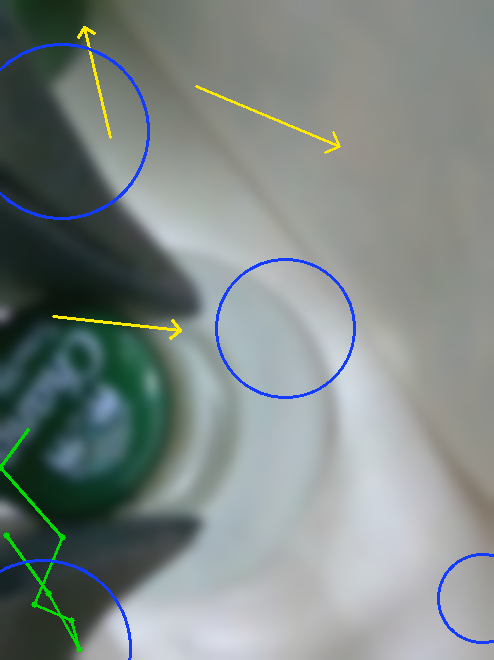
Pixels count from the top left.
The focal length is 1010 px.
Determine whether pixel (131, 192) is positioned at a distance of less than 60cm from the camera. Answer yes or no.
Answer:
yes
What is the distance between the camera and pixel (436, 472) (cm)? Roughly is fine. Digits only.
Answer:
30
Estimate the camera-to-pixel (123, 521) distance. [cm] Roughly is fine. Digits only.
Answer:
12
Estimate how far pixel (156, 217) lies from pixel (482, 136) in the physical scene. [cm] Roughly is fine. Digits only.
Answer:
17
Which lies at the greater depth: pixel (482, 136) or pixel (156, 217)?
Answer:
pixel (156, 217)
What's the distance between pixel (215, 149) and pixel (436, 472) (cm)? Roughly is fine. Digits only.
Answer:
12
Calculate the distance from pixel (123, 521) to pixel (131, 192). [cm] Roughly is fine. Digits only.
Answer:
22
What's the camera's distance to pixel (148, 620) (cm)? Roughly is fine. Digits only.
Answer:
30
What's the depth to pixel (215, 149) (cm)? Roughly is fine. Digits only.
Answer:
33
